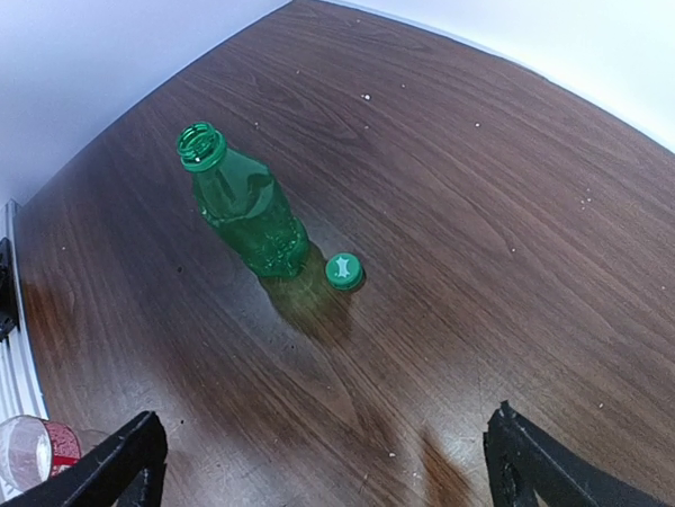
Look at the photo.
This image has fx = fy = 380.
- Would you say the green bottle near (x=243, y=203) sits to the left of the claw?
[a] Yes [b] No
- a
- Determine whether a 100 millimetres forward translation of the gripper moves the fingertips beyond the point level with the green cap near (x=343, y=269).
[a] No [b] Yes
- a
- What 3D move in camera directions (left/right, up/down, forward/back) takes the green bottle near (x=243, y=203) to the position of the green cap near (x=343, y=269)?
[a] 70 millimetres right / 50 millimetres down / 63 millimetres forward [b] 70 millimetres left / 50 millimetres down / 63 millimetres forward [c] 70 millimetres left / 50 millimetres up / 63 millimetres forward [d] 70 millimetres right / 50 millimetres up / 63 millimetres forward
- a
